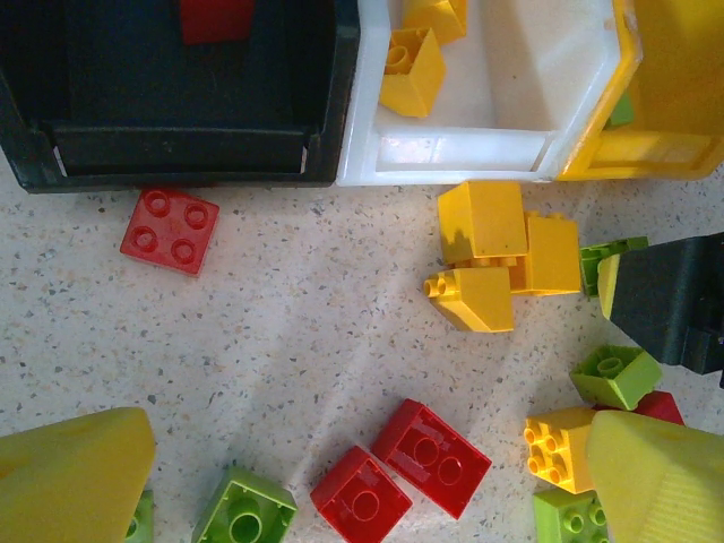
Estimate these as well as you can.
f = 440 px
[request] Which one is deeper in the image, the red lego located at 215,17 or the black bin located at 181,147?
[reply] The red lego is further away.
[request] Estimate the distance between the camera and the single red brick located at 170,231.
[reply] About 7.2 inches from the camera.
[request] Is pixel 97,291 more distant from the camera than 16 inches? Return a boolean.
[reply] False
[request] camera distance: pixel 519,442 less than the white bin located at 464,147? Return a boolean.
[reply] False
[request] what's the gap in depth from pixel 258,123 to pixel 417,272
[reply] 2.5 inches farther.
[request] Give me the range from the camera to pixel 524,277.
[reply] 8.8 inches or so.
